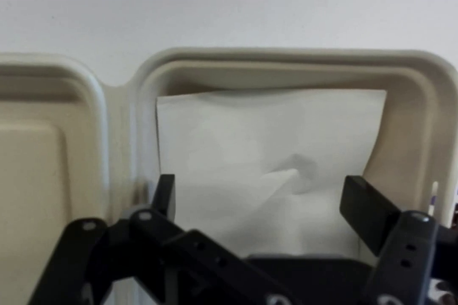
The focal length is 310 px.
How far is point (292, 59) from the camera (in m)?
0.139
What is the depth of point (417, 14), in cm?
18.1
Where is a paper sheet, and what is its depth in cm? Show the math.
Pixel: (261, 148)
Endpoints: (161, 170), (360, 173)
Size in the image = sqrt((360 - 161)**2 + (173 - 170)**2) = 199 px
True size ~ 11.6 cm
Depth = focal length * true size / size in the image = 310 * 11.6 / 199 = 18.1 cm
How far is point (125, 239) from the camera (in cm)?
11.1
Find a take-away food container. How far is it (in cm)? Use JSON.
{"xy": [43, 143], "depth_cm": 18.0}
